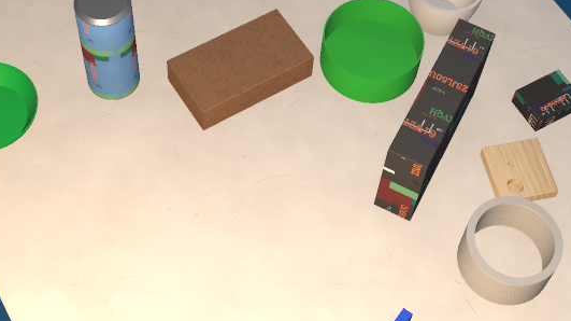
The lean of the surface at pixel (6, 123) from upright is 90°.
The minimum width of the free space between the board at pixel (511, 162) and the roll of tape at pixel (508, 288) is 1.2 centimetres.
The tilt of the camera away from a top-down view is 30°.
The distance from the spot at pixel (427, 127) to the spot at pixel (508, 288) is 16.4 centimetres.
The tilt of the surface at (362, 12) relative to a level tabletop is 90°.
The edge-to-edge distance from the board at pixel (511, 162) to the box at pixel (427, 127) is 3.3 centimetres.
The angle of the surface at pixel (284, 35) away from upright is 90°.
